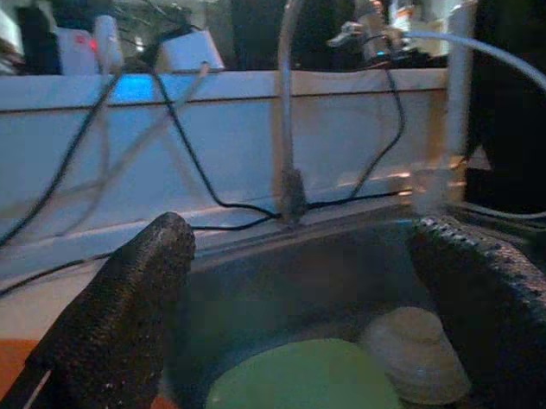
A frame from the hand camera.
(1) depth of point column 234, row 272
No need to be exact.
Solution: Around 47cm.
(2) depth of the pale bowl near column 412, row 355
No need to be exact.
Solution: Around 46cm.
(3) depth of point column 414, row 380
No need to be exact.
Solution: Around 44cm.
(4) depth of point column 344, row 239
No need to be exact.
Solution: Around 54cm.
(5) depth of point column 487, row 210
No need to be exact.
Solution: Around 56cm.
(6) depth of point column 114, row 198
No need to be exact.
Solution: Around 47cm.
